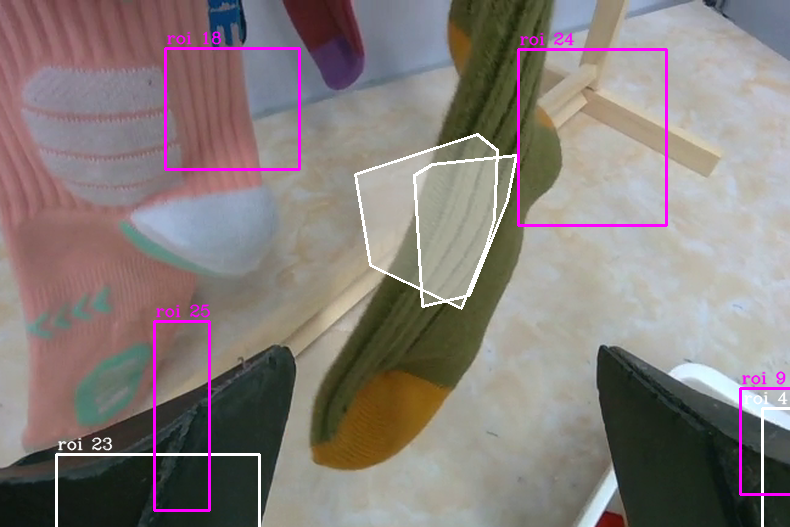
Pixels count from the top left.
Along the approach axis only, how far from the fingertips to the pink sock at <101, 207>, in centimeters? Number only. 6.3
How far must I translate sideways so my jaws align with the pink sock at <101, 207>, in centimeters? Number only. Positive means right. -12.3
